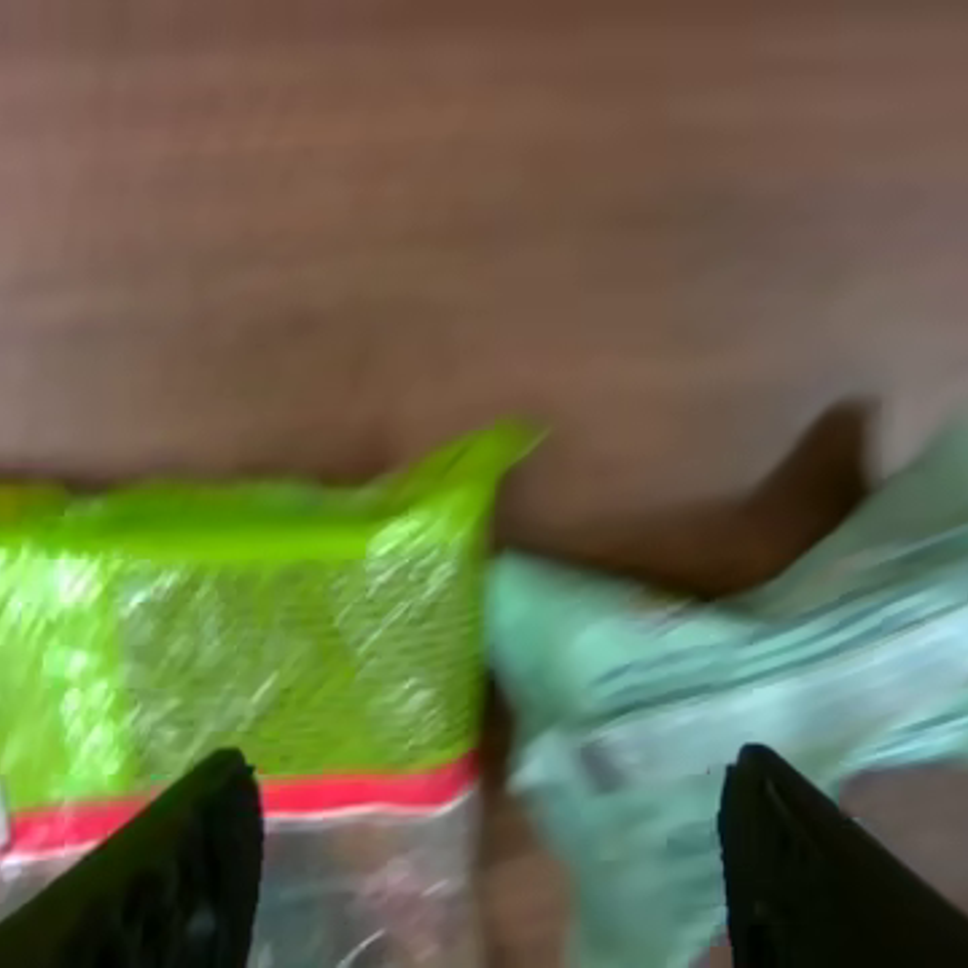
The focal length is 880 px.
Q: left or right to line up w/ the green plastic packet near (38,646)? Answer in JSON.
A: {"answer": "left"}
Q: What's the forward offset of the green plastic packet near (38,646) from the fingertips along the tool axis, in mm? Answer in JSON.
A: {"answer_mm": 38}
